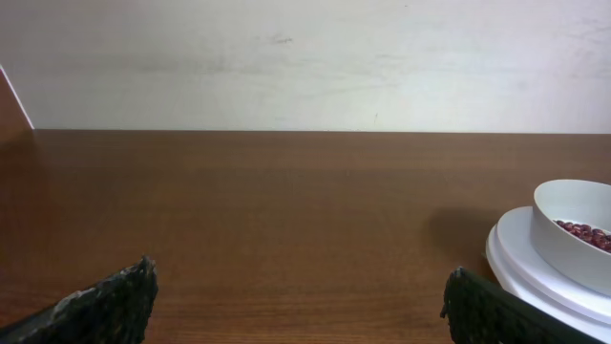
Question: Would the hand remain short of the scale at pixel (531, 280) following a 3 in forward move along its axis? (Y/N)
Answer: Y

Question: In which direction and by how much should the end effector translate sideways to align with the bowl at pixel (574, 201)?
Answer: right 10.7 in

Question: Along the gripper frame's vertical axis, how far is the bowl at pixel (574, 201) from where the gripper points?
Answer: down 3.5 in

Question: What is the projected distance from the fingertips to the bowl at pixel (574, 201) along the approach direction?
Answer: 7.7 in

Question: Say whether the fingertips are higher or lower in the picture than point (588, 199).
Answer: lower

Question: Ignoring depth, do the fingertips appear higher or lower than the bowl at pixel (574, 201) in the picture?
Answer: lower

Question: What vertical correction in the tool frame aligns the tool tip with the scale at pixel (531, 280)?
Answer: down 5.0 in

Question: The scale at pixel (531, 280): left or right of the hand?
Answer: right

